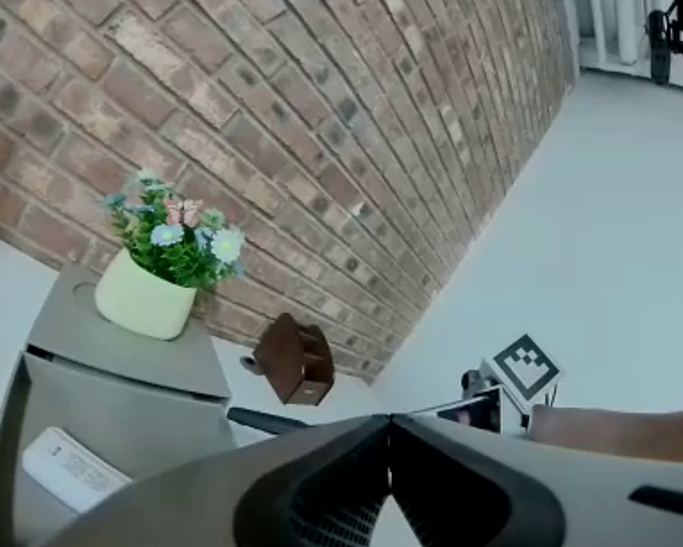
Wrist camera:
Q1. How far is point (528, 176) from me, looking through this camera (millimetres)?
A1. 942 mm.

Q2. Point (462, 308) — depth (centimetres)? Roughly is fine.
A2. 89 cm.

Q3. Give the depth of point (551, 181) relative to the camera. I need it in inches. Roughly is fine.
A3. 34 in.

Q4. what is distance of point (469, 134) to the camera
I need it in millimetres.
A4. 706 mm.

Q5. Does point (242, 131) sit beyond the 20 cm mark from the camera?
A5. Yes.

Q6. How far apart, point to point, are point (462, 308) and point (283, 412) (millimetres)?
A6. 704 mm.

